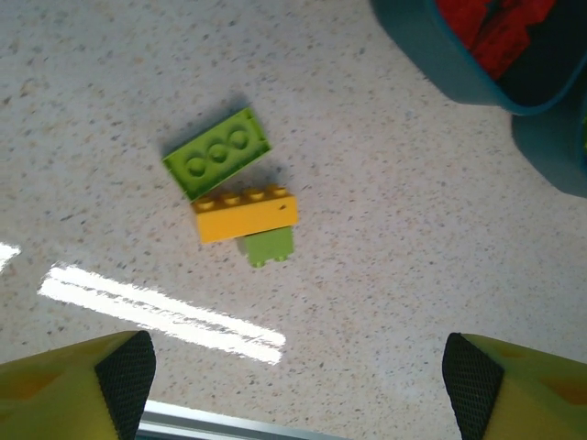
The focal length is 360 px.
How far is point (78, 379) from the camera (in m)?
0.06
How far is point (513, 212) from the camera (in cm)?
36.0
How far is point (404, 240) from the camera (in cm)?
31.3
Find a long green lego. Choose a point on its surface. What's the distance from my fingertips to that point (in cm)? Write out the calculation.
Where the fingertips would meet: at (298, 350), depth ≈ 9.3 cm
Long green lego: at (231, 146), depth ≈ 22.4 cm
Ahead = object depth - fingertip depth = 22.4 - 9.3 = 13.1 cm
Right of the fingertips ≈ -4.0 cm
Down from the fingertips ≈ -8.0 cm
Distance = sqrt(ahead^2 + right^2 + down^2) = sqrt(13.1^2 + (-4.0)^2 + (-8.0)^2) = 15.9 cm
